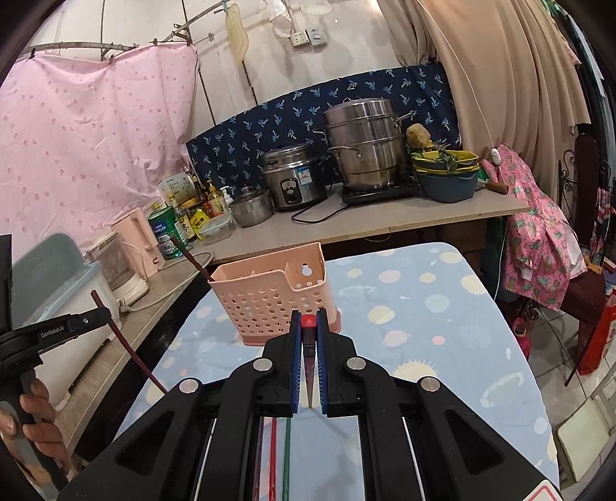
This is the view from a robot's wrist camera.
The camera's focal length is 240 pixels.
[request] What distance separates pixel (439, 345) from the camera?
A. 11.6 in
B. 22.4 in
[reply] A
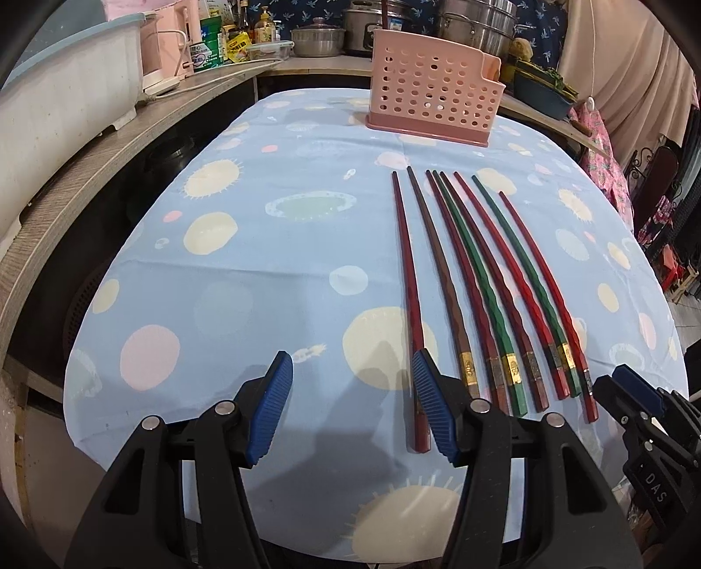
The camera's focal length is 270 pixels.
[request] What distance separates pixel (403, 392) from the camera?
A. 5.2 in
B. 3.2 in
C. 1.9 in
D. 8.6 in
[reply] A
